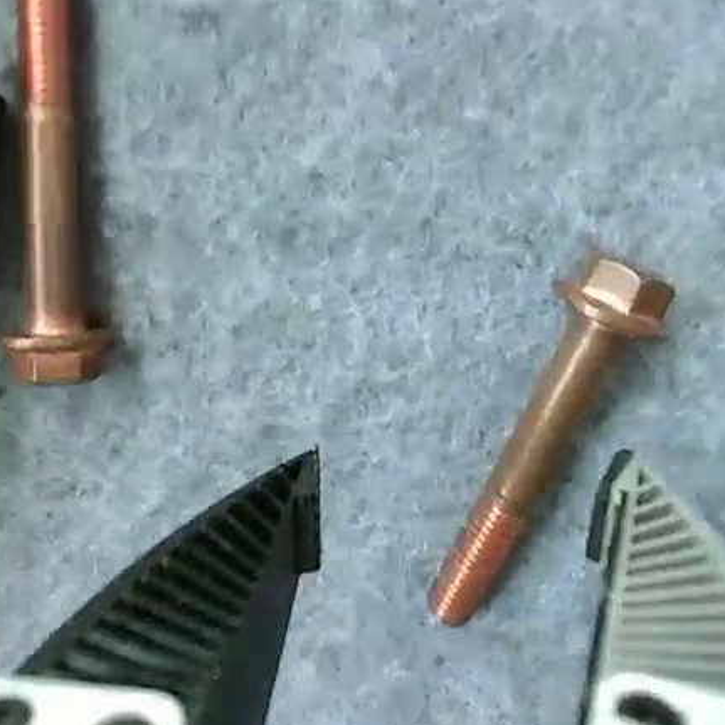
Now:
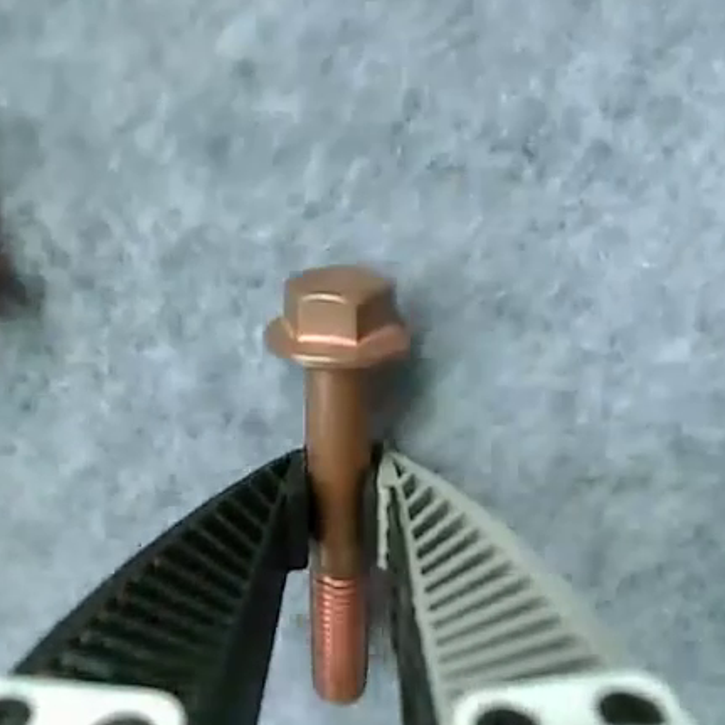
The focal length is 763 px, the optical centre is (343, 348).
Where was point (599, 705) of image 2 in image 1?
on the gripper
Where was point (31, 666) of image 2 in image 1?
on the gripper
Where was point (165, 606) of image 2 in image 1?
on the gripper
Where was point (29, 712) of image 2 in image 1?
on the gripper
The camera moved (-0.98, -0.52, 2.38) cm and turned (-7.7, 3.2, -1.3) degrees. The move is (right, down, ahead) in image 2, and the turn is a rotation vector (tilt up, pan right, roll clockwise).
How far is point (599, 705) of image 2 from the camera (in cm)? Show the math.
Match in image 1: it moves with the camera, so can't triangulate
Estimated depth ≈ 7.4 cm
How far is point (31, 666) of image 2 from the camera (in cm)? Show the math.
Match in image 1: it moves with the camera, so can't triangulate
Estimated depth ≈ 8.1 cm
